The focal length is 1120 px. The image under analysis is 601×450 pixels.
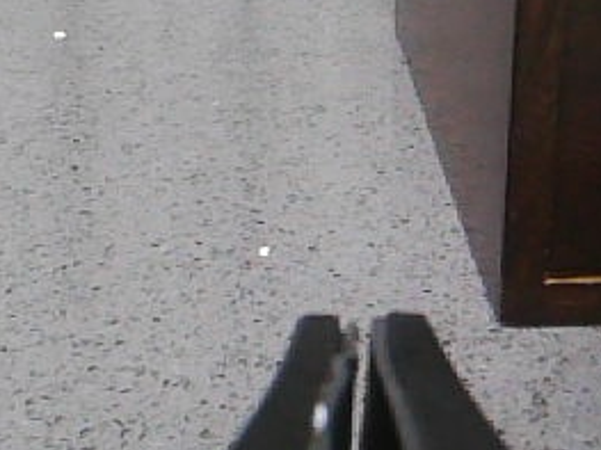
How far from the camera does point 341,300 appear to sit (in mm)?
319

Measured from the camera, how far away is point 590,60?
0.886 feet

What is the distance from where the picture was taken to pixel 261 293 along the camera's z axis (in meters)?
0.32

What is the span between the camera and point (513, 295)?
0.30m

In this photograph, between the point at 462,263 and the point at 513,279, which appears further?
the point at 462,263

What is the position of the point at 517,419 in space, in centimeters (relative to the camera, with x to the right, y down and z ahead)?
(5.2, 4.6, 27.4)

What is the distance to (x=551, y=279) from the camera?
11.79 inches

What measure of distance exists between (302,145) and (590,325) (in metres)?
0.14

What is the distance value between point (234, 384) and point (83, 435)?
0.124 ft

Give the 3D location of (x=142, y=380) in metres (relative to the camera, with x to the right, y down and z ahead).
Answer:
(-0.039, 0.038, 0.291)

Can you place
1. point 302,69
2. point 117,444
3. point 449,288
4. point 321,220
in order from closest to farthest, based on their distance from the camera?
point 117,444 → point 449,288 → point 321,220 → point 302,69

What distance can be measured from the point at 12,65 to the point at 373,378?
0.42 meters

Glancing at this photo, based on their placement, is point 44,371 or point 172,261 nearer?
point 44,371

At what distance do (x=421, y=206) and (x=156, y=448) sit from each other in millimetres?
134

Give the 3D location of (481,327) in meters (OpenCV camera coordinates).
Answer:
(0.048, 0.027, 0.306)

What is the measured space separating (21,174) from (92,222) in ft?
0.15

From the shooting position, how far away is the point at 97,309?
31.9 centimetres

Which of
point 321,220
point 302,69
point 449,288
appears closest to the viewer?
point 449,288

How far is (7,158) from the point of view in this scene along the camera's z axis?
0.41 m

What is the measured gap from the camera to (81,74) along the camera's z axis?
0.48 meters

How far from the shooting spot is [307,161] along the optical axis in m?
0.40

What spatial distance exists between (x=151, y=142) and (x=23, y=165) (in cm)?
4.5

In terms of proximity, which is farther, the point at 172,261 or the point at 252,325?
the point at 172,261
